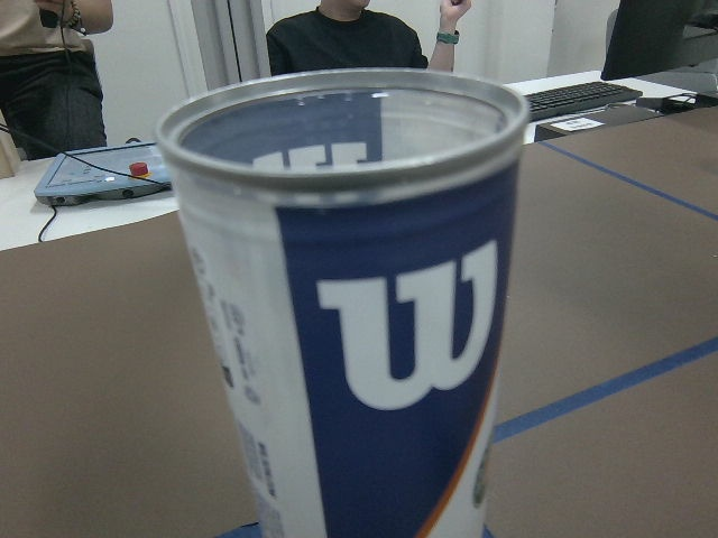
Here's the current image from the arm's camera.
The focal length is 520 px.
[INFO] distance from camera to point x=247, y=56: 0.504 m
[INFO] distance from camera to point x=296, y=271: 0.088 m
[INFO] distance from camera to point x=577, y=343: 0.361 m
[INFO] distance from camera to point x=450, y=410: 0.110 m
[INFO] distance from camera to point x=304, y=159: 0.141 m
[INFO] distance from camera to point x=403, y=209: 0.082 m
